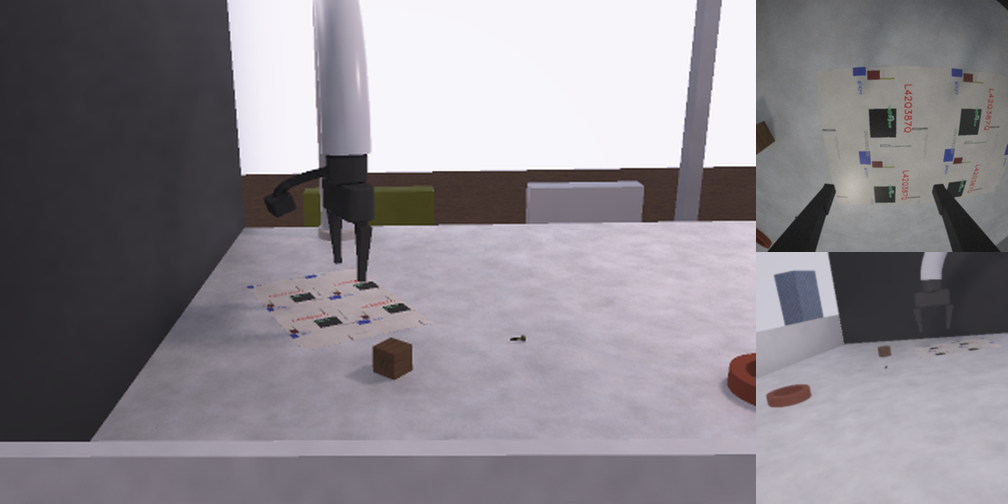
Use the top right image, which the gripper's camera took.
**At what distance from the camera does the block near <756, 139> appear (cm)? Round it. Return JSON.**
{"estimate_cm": 17}

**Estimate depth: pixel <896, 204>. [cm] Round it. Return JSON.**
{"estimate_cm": 24}

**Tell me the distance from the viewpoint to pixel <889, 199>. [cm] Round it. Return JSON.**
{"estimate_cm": 23}

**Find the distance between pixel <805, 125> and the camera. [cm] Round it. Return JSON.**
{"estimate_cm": 20}

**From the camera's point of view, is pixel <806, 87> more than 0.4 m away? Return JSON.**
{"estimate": false}

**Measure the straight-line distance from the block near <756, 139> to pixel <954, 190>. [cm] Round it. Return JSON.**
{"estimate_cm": 31}

